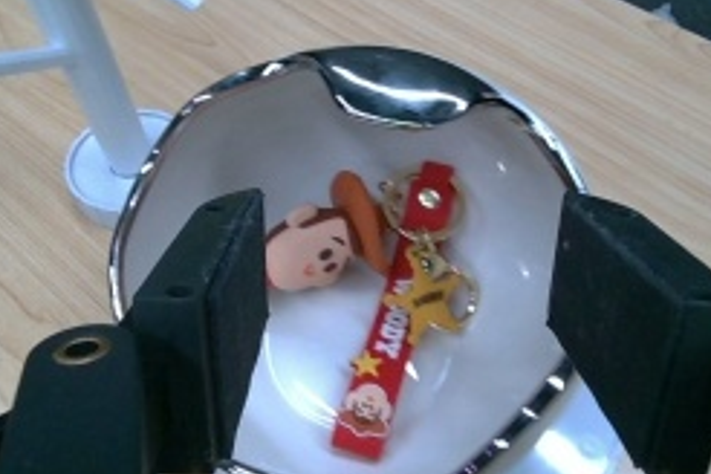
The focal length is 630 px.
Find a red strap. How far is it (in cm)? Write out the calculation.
Position in the image: (368, 411)
Endpoints: (355, 451), (441, 166)
Size in the image = sqrt((441 - 355)^2 + (451 - 166)^2) = 298 px
Actual size: about 10.2 cm
Depth = focal length * actual size / size in the image = 630 * 10.2 / 298 = 21.6 cm
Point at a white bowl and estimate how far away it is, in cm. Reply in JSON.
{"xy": [368, 111], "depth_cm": 15.9}
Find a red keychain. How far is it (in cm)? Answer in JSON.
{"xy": [423, 276], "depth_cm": 21.9}
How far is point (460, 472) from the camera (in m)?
0.148
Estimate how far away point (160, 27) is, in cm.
34.9
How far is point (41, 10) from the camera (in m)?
0.202
